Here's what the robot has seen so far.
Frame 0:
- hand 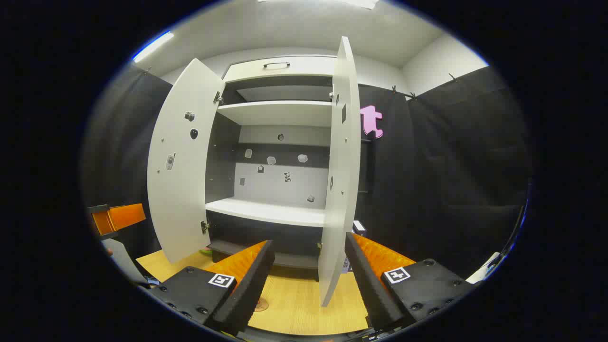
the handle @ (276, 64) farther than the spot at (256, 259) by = 35.5 centimetres.
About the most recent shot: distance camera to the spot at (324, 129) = 73.8 centimetres.
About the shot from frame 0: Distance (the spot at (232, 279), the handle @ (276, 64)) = 70.8 centimetres.
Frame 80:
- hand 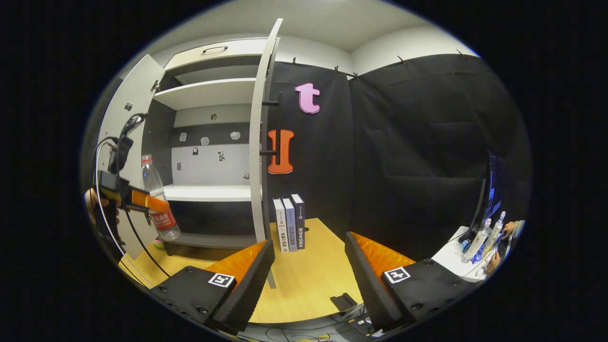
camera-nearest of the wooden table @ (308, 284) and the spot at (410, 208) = The wooden table @ (308, 284).
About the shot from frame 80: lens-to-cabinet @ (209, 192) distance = 44.6 centimetres.
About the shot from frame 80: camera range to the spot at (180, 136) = 55.6 centimetres.
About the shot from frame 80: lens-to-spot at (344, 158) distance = 108.7 centimetres.
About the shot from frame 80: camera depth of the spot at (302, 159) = 99.7 centimetres.
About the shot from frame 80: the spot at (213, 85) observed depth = 37.9 centimetres.
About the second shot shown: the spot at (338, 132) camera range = 105.1 centimetres.
